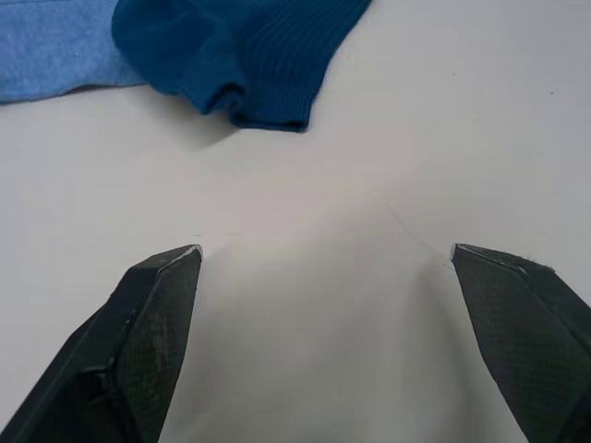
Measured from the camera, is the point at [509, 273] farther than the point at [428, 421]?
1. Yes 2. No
2
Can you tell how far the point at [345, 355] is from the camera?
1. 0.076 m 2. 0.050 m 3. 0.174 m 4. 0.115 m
4
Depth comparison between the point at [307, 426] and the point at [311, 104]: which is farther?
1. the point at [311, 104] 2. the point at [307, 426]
1
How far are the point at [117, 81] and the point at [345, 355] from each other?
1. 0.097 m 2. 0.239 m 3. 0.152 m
3
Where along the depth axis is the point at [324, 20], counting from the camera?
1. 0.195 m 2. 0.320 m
1
